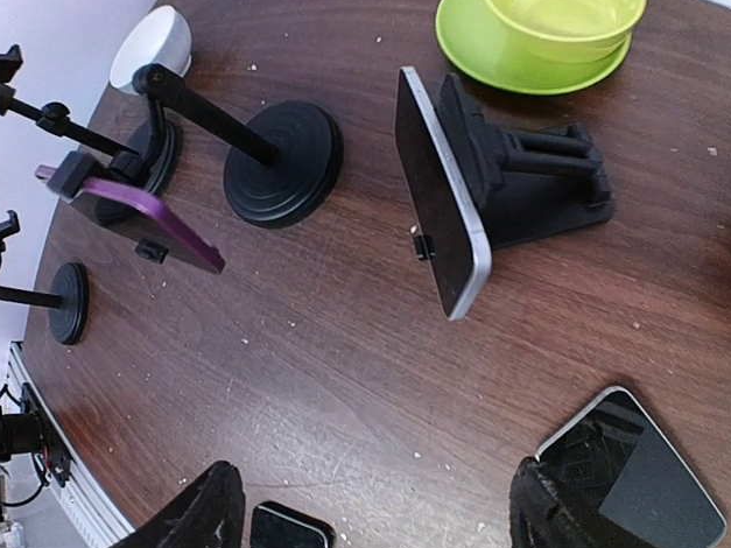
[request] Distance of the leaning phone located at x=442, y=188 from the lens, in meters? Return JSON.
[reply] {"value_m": 0.184}
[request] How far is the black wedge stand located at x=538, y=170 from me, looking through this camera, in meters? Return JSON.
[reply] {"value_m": 0.185}
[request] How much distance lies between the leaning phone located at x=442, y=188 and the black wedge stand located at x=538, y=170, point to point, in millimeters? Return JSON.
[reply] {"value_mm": 53}
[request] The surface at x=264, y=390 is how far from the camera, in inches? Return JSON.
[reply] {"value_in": 11.6}
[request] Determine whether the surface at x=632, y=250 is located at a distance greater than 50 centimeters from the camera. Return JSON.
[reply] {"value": false}
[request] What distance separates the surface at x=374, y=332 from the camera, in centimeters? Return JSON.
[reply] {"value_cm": 26.6}
